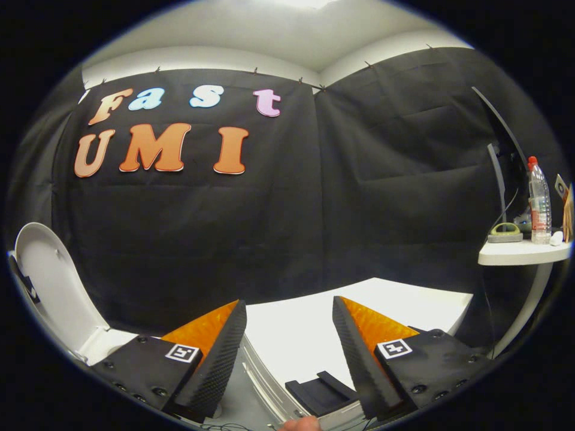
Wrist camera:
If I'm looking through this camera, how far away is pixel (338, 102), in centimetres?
117.8 cm.
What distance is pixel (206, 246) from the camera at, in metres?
Approximately 0.999 m.
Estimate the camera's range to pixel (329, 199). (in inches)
48.8 in or so.
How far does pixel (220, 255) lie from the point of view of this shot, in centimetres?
Estimated at 102.7 cm.
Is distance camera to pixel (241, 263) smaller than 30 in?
no
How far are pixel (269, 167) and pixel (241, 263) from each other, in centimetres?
I get 68.0 cm.
